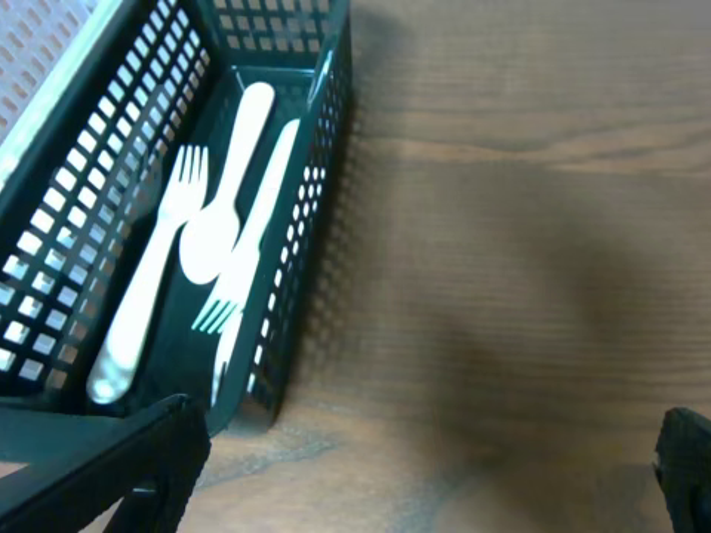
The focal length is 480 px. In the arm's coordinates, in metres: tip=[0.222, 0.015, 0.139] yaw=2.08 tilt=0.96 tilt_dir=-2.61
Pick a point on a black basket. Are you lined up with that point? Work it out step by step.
Black basket: pixel (181, 52)
Going straight down, the gripper lands at: (439, 500)
Error right in the picture ≈ -0.169 m
Error up in the picture ≈ 0.263 m
Picture right, in the arm's axes = (cos(yaw), sin(yaw)) = (cos(2.08), sin(2.08)) = (-0.487, 0.873)
Picture up, in the arm's axes = (-sin(yaw), cos(yaw)) = (-0.873, -0.487)
Move = error right × picture right + error up × picture up = -0.169 × (-0.487, 0.873) + 0.263 × (-0.873, -0.487) = (-0.147, -0.276) m
Target = tip + move = (0.222, 0.015) + (-0.147, -0.276) = (0.075, -0.261) m
Distance to move = √((-0.147)² + (-0.276)²) = 0.313 m
Lined up (within 0.02 m)? 0.313 ≥ 0.02, so no
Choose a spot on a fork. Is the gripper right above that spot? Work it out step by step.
Fork: pixel (184, 197)
Going straight down, the gripper lands at: (439, 500)
Error right in the picture ≈ -0.159 m
Error up in the picture ≈ 0.169 m
Picture right, in the arm's axes = (cos(yaw), sin(yaw)) = (cos(2.08), sin(2.08)) = (-0.487, 0.873)
Picture up, in the arm's axes = (-sin(yaw), cos(yaw)) = (-0.873, -0.487)
Move = error right × picture right + error up × picture up = -0.159 × (-0.487, 0.873) + 0.169 × (-0.873, -0.487) = (-0.070, -0.221) m
Target = tip + move = (0.222, 0.015) + (-0.070, -0.221) = (0.152, -0.206) m
Distance to move = √((-0.070)² + (-0.221)²) = 0.232 m
Lined up (within 0.02 m)? 0.232 ≥ 0.02, so no
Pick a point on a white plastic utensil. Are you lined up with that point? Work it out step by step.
White plastic utensil: pixel (211, 234)
Going straight down, the gripper lands at: (439, 500)
Error right in the picture ≈ -0.135 m
Error up in the picture ≈ 0.140 m
Picture right, in the arm's axes = (cos(yaw), sin(yaw)) = (cos(2.08), sin(2.08)) = (-0.487, 0.873)
Picture up, in the arm's axes = (-sin(yaw), cos(yaw)) = (-0.873, -0.487)
Move = error right × picture right + error up × picture up = -0.135 × (-0.487, 0.873) + 0.140 × (-0.873, -0.487) = (-0.056, -0.186) m
Target = tip + move = (0.222, 0.015) + (-0.056, -0.186) = (0.166, -0.171) m
Distance to move = √((-0.056)² + (-0.186)²) = 0.194 m
Lined up (within 0.02 m)? 0.194 ≥ 0.02, so no
